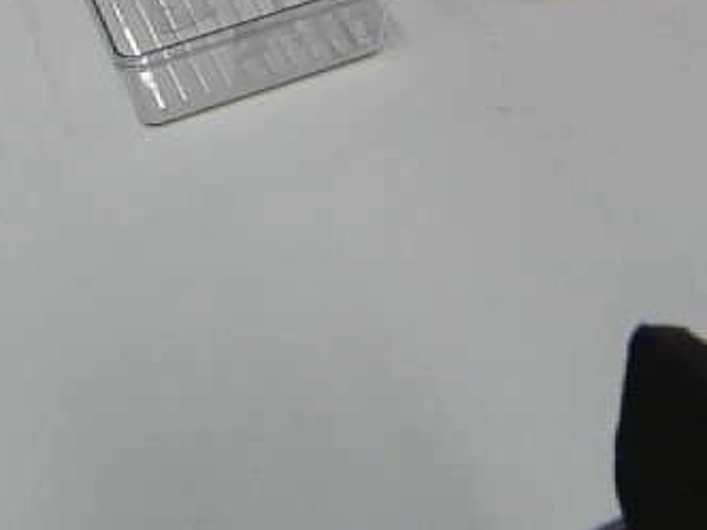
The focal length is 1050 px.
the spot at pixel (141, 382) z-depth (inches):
15.6
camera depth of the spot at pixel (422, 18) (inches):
20.0
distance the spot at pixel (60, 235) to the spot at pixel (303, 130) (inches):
4.5
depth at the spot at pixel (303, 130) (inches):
18.3
